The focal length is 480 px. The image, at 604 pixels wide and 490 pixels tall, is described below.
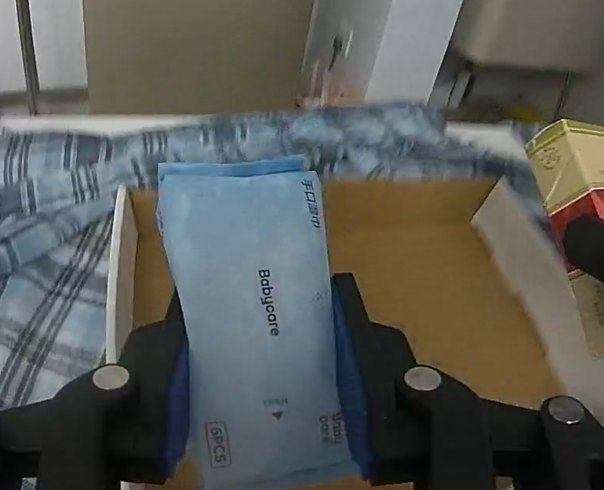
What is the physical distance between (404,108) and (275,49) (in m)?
0.73

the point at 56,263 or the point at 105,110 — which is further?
the point at 105,110

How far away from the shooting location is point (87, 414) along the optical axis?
0.07m

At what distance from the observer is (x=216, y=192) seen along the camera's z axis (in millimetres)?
111

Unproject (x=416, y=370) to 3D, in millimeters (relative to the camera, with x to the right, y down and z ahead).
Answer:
(21, 23, 85)

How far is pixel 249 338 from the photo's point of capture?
0.342 ft

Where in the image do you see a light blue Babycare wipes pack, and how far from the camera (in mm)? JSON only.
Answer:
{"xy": [248, 308], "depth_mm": 106}

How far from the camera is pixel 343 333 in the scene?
10.0 cm

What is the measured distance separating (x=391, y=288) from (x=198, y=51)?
2.959 ft

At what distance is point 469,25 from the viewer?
4.315 ft

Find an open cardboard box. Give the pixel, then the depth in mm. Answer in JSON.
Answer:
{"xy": [432, 253], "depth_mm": 301}

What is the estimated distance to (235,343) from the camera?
0.339 ft

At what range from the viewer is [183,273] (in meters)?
0.10

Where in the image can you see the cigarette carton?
(581, 183)

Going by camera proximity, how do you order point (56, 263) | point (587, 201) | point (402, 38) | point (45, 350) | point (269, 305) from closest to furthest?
1. point (269, 305)
2. point (587, 201)
3. point (45, 350)
4. point (56, 263)
5. point (402, 38)

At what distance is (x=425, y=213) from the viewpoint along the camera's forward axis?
308mm

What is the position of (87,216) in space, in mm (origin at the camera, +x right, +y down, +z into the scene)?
(-124, -13, 261)

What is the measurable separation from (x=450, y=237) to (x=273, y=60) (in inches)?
35.14

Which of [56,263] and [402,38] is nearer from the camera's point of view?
[56,263]

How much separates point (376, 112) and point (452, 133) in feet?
0.24
